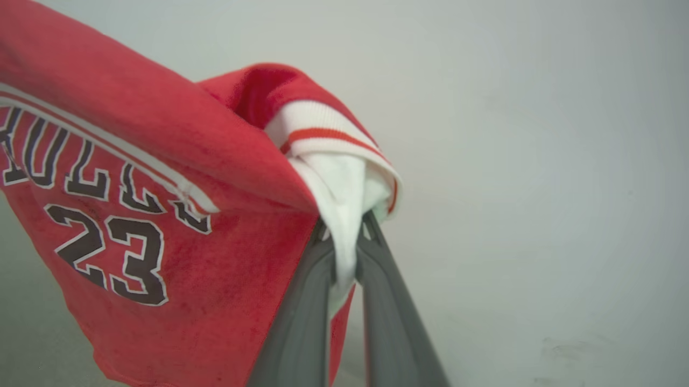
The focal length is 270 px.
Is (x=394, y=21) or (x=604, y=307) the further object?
(x=604, y=307)

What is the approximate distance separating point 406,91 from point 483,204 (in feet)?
0.635

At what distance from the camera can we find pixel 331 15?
0.345m

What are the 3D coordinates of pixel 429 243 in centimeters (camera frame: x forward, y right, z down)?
(42.4, 14.0, 8.4)

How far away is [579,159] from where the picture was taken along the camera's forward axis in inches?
12.37

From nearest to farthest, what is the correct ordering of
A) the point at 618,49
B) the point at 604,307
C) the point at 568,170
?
the point at 618,49 < the point at 568,170 < the point at 604,307

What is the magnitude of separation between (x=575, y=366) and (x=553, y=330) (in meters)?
0.093

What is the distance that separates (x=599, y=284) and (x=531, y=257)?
10.1 cm

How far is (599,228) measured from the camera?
33.5 centimetres

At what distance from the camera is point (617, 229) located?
0.328m

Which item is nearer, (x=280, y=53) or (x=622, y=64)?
(x=622, y=64)

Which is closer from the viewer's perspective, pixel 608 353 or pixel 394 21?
pixel 394 21

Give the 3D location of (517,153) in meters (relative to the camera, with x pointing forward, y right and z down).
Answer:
(0.335, 0.224, -0.049)

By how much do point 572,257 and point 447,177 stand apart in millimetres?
210

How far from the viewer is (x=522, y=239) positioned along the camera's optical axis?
374 mm

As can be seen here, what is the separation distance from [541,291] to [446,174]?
0.785ft

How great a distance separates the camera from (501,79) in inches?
12.23

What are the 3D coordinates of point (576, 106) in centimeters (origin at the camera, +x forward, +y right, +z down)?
(29.5, 27.1, -9.8)

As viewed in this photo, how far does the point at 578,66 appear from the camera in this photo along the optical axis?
0.926 feet

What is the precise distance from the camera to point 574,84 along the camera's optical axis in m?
0.289

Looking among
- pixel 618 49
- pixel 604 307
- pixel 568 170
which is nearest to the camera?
pixel 618 49

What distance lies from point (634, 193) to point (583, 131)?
0.105 meters

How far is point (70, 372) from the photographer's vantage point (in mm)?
308
